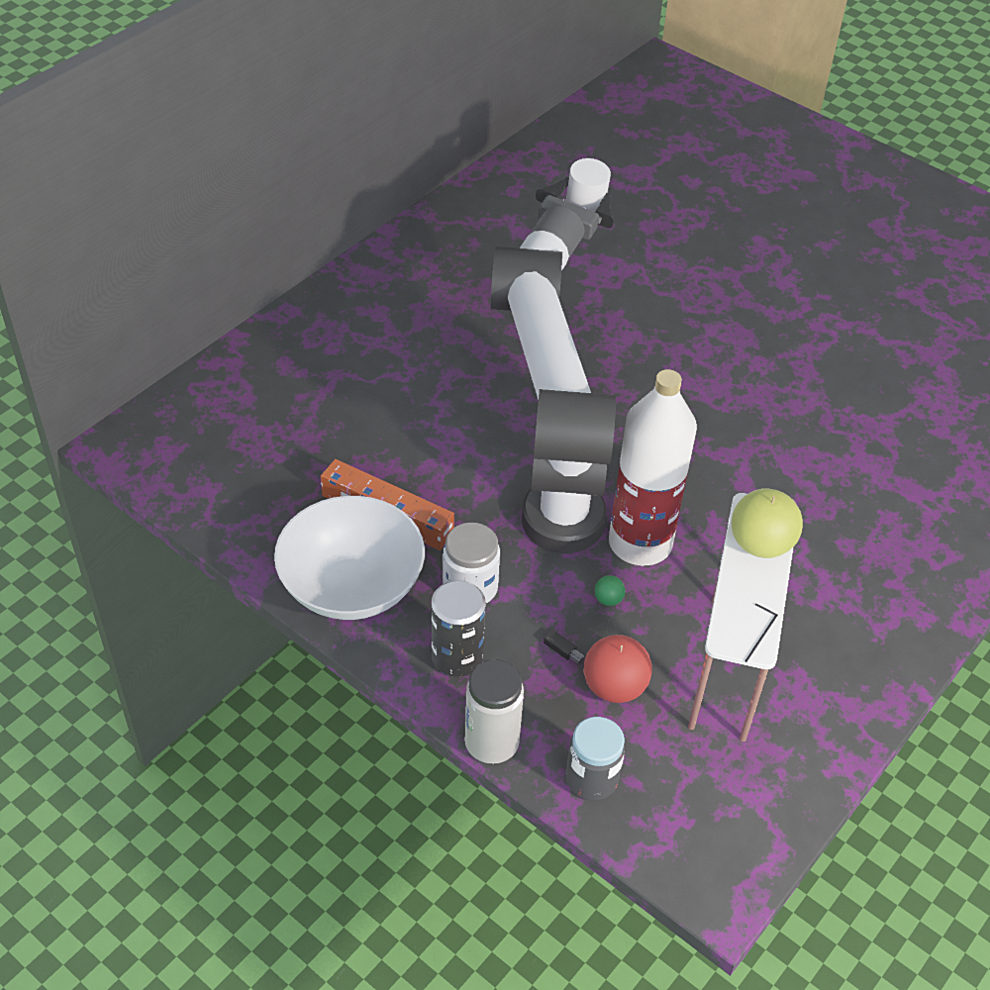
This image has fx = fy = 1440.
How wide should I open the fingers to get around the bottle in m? 0.08 m.
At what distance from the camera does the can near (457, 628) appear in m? 1.73 m.
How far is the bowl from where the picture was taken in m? 1.93 m.
